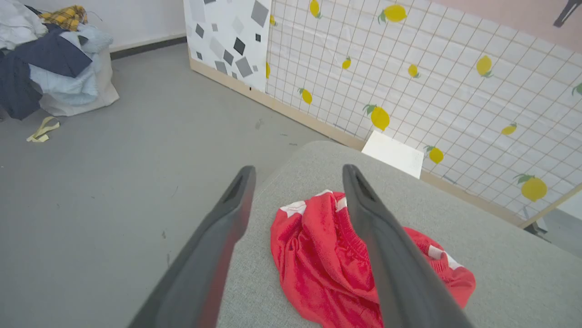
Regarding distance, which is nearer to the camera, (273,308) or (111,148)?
(273,308)

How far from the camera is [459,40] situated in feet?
2.143

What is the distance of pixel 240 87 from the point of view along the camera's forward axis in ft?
4.073

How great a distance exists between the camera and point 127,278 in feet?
1.820

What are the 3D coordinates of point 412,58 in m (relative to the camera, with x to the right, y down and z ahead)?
(0.417, -0.331, 0.743)

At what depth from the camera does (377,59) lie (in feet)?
2.639

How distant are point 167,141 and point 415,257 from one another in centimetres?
103.7

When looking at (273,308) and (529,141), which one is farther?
(529,141)

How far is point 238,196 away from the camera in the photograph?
0.091 m

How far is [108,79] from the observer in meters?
1.014

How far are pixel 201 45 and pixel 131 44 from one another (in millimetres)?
573

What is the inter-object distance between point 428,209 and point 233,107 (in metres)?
1.023

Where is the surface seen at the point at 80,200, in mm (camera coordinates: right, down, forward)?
(-667, 143, 686)

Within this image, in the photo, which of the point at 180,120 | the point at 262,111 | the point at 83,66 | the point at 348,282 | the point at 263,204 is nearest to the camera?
the point at 348,282

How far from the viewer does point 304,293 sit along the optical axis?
0.255 meters

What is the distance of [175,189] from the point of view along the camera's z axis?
770 mm

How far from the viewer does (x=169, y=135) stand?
96.3cm

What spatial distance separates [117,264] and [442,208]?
0.781 meters

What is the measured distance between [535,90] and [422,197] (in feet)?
1.932

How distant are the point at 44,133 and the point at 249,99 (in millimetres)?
896

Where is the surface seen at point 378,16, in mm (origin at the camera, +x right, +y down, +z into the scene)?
(296, -464, 729)

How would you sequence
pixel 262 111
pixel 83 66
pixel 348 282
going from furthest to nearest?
1. pixel 262 111
2. pixel 83 66
3. pixel 348 282

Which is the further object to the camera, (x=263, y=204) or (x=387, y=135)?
(x=387, y=135)
